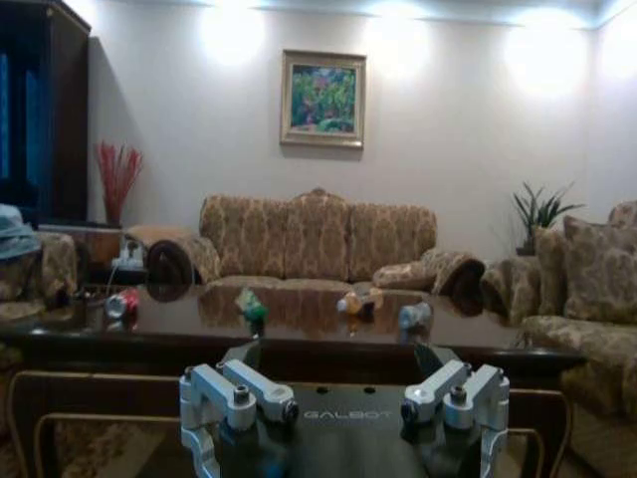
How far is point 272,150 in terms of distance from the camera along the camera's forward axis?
3085 mm

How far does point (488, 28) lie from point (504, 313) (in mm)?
2265

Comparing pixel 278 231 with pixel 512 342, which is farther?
pixel 278 231

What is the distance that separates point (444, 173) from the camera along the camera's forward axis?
3130 millimetres

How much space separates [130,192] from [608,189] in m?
4.436

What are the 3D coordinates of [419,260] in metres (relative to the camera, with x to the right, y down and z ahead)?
(0.827, 0.107, 2.749)

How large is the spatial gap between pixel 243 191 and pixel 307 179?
61.4 centimetres

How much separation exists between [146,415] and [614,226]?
2268mm

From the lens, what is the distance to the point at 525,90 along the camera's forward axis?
313.1cm

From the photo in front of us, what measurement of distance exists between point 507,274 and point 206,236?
2254 mm

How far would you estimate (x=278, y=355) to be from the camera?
944 mm

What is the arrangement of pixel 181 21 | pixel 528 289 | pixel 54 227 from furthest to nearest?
pixel 181 21, pixel 54 227, pixel 528 289

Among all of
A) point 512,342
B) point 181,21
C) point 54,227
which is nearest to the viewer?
point 512,342

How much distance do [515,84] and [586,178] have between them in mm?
1003

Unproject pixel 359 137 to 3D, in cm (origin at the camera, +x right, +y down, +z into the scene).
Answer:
(35.8, -76.1, 310.1)

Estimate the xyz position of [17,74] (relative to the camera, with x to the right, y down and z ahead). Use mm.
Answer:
(-2555, -1060, 2687)

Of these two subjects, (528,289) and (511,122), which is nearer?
(528,289)

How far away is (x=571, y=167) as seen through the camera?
3.154m

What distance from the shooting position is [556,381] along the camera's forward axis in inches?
38.56

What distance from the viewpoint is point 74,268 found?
5.540 feet

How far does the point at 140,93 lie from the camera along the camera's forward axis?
303.5 centimetres

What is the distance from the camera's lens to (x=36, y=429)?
0.950m
